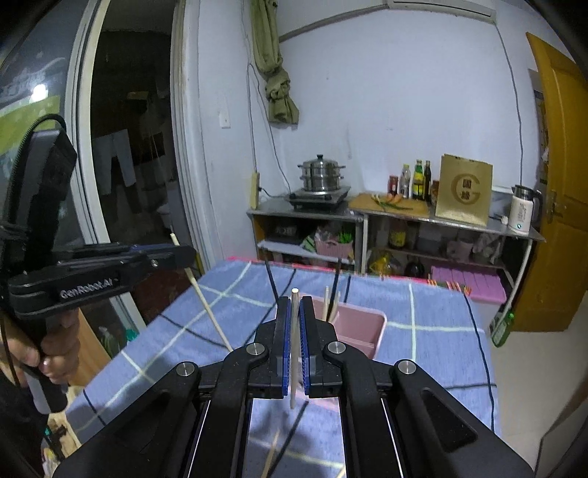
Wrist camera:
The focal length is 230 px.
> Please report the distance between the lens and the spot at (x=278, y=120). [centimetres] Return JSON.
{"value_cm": 149.9}
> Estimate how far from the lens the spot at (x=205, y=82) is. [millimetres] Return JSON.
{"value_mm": 933}
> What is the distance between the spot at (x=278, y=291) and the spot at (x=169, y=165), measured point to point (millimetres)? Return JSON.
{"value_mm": 2717}
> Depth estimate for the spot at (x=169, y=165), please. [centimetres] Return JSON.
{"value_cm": 248.4}
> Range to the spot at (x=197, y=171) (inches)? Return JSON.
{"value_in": 44.0}
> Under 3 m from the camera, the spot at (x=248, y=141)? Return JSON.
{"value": true}
